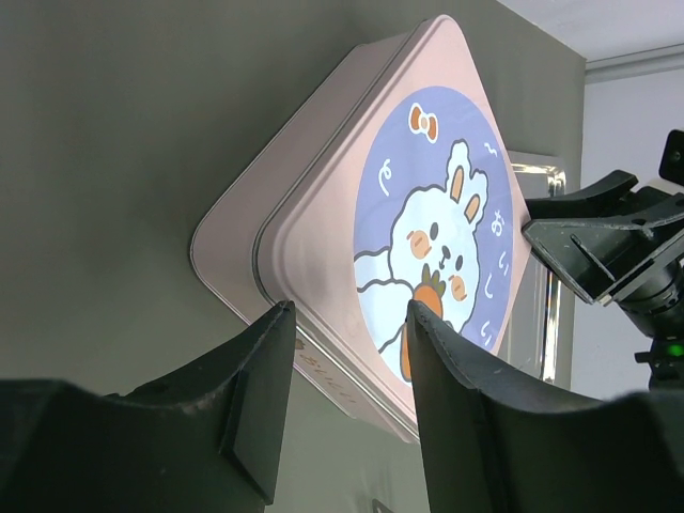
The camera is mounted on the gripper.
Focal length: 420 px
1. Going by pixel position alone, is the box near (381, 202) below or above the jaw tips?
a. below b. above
b.
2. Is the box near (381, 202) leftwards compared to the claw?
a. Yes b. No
b.
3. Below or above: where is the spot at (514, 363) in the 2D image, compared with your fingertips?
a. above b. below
b.
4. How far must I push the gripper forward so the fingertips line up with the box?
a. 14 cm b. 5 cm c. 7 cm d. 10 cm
b.
